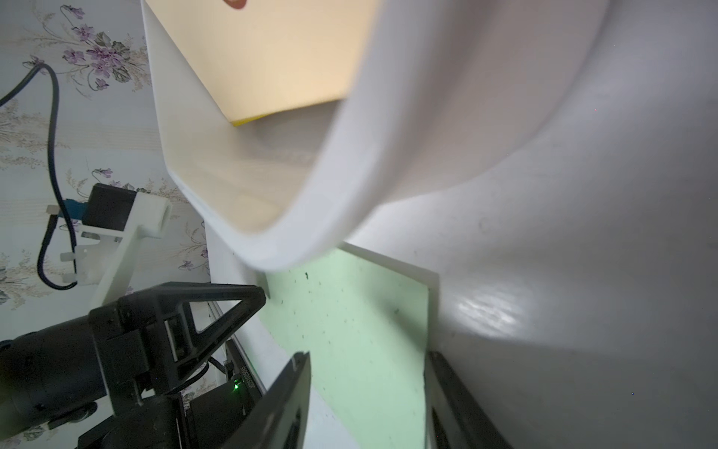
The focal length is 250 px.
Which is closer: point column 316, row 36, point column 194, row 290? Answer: point column 316, row 36
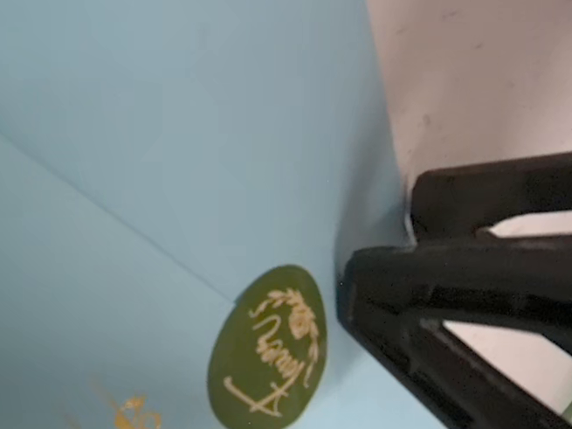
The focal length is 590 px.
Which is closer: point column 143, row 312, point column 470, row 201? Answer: point column 143, row 312
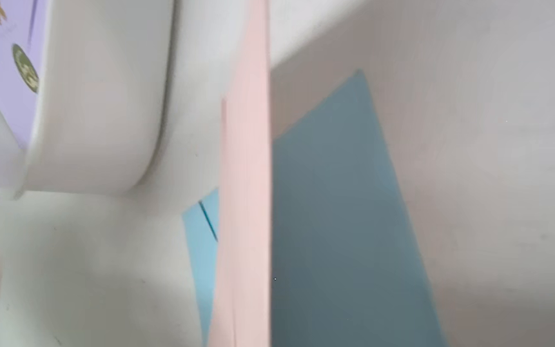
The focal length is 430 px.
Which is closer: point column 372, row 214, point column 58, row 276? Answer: point column 372, row 214
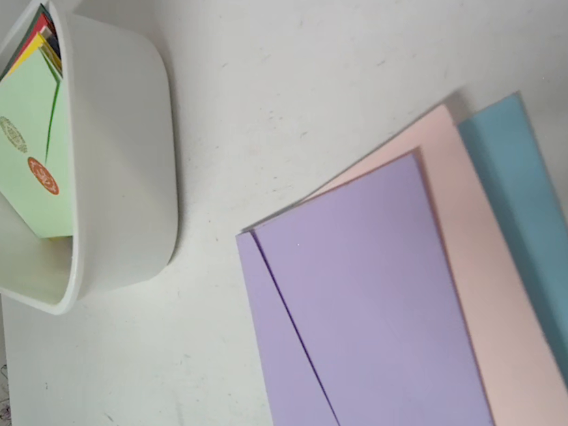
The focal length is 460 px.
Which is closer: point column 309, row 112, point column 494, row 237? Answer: point column 494, row 237
